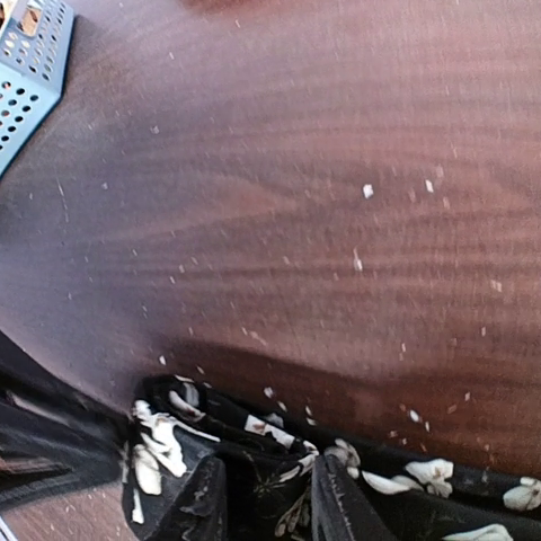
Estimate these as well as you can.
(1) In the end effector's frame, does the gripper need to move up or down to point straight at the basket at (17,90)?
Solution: up
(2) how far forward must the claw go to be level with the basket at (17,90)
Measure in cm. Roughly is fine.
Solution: roughly 24 cm
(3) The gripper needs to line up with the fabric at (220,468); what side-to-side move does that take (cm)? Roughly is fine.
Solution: left: 1 cm
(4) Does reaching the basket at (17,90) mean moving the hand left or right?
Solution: left
